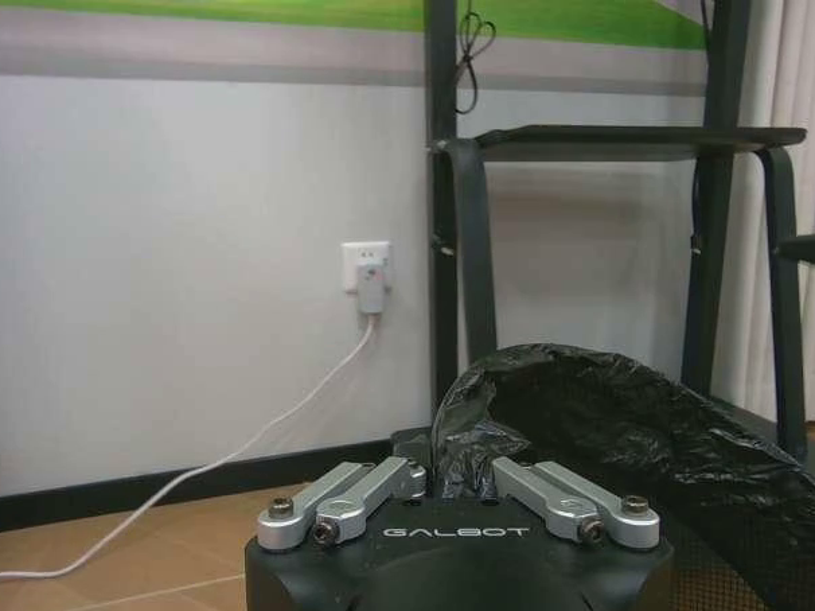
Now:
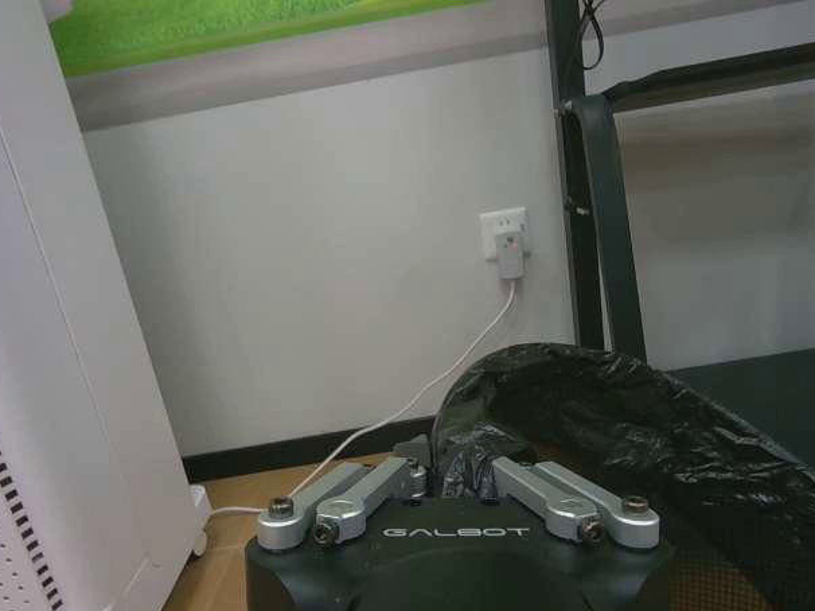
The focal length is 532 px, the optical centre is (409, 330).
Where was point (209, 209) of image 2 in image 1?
[11, 196]
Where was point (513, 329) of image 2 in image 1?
[367, 365]
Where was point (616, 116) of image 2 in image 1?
[486, 164]
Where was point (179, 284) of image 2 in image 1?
out of view
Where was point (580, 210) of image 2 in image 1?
[445, 250]
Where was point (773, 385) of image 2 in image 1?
hidden
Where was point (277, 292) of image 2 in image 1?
[96, 306]
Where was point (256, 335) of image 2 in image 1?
[62, 356]
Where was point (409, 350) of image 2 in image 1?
[253, 383]
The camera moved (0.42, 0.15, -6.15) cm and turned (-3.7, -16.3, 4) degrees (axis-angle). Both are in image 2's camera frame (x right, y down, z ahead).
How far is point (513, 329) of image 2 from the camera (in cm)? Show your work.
Match in image 1: (367, 365)
Lens distortion: small
Without the rotation = (367, 365) rotated by (3.7, 16.3, -4) degrees = (521, 328)
Shift in x = 521 - 513 = 8 px, too small to triangulate
Estimated depth ≈ 101.4 cm
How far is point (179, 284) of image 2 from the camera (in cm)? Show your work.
Match in image 1: out of view, so can't triangulate
Estimated depth ≈ 97.6 cm
